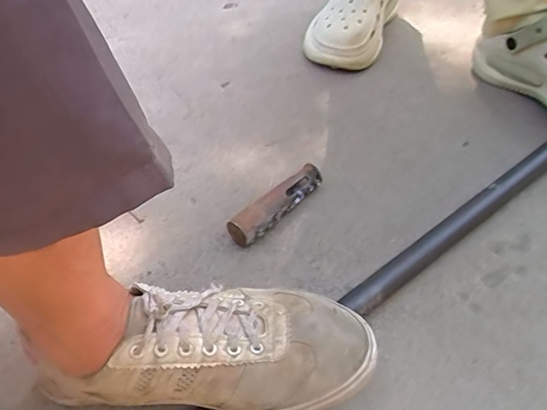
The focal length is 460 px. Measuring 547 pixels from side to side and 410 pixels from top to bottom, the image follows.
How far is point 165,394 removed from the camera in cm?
31.9

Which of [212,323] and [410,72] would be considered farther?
[410,72]

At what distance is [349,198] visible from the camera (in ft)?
1.659

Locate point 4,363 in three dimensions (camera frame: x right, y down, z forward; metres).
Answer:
(-0.238, 0.141, 0.409)

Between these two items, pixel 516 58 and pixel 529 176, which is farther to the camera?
pixel 516 58

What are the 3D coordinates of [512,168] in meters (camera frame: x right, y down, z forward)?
(0.252, -0.039, 0.485)

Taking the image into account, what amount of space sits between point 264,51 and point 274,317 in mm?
506

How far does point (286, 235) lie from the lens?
1.597 ft

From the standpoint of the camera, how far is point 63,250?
0.258 metres

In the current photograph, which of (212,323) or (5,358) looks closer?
(212,323)

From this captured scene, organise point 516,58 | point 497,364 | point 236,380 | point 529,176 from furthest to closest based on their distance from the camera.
point 516,58, point 529,176, point 497,364, point 236,380

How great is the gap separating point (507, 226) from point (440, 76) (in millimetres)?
294

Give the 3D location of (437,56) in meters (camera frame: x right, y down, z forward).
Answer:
(0.249, -0.226, 0.699)

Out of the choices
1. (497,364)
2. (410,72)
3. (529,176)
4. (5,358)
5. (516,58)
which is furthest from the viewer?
(410,72)

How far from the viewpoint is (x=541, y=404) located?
339 mm

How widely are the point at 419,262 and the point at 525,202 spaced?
0.150m

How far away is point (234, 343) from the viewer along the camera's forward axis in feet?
1.062

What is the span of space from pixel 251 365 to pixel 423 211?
0.876 ft

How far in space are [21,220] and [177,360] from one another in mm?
176

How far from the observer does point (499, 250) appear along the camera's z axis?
442mm

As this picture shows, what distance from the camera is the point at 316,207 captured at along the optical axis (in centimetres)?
50.7

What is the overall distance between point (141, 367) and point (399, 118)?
0.425 meters

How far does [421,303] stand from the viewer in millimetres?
418
